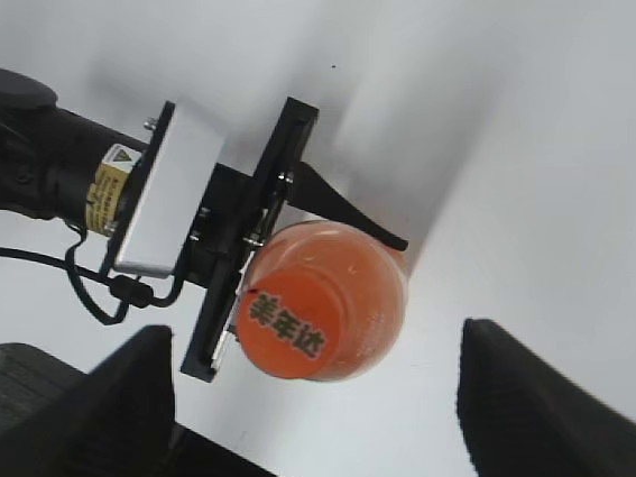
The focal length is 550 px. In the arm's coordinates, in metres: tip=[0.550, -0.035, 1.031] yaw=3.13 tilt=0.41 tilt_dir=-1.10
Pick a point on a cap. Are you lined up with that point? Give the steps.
Cap: pixel (287, 321)
Where the gripper would land: (332, 342)
Offset right in the image ≈ -0.011 m
Offset up in the image ≈ 0.005 m
Image right, in the arm's axes = (cos(yaw), sin(yaw)) = (cos(3.13), sin(3.13)) = (-1.000, 0.012)
Image up, in the arm's axes = (-sin(yaw), cos(yaw)) = (-0.012, -1.000)
Move = offset right × image right + offset up × image up = -0.011 × (-1.000, 0.012) + 0.005 × (-0.012, -1.000) = (0.011, -0.005) m
Goal = tip + move = (0.550, -0.035) + (0.011, -0.005) = (0.561, -0.040) m
Distance to move = √(0.011² + (-0.005)²) = 0.012 m
Lined up (within 0.02 m)? 0.012 < 0.02, so yes
